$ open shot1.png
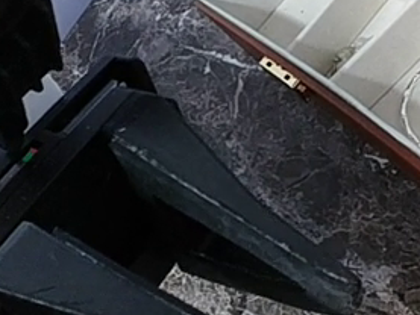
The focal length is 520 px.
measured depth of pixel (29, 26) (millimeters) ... 102
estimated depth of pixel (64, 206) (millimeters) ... 137
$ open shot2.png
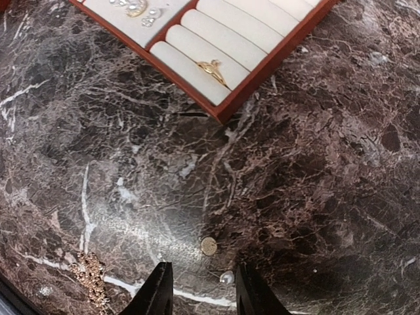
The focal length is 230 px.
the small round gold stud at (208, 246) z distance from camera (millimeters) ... 129
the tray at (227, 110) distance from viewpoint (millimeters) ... 113
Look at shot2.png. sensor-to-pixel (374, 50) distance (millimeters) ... 110
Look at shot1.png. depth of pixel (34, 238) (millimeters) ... 120
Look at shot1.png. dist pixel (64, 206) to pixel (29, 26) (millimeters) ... 54
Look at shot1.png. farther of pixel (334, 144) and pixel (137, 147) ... pixel (334, 144)
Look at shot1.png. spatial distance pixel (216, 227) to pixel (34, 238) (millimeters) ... 45
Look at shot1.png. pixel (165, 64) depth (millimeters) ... 444
